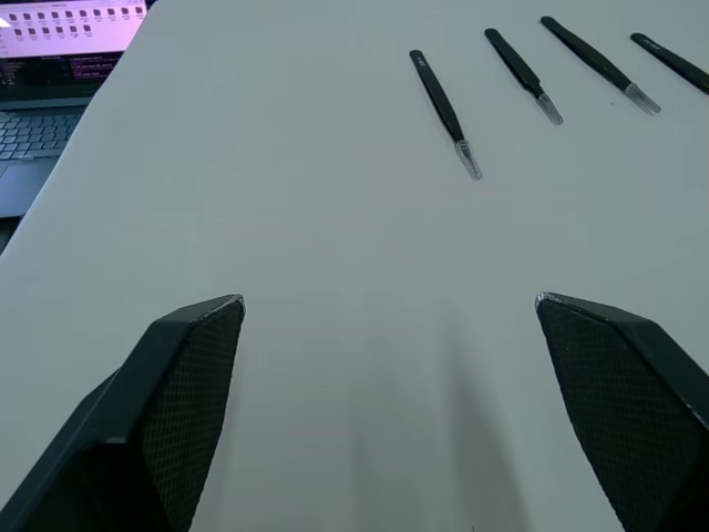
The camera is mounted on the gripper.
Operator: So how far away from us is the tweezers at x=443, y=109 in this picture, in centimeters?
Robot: 23.6 cm
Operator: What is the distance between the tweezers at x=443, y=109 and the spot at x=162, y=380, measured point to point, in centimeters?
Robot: 21.5 cm
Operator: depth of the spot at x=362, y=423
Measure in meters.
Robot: 0.136 m
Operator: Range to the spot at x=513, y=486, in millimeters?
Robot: 122 mm
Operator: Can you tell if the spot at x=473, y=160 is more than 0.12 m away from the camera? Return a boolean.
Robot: true
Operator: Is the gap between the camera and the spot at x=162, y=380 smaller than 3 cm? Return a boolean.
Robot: false
